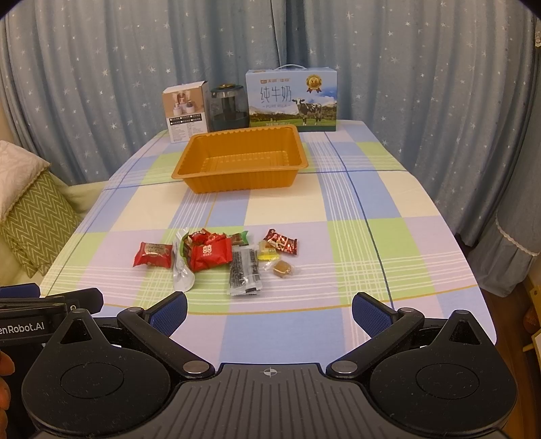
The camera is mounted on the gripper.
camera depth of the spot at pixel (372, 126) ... 92.4 cm
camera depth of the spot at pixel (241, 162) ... 61.3 cm
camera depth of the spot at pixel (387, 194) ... 48.8 cm
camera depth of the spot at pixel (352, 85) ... 80.2 cm
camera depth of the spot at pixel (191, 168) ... 55.1 cm
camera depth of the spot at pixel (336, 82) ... 64.7 cm
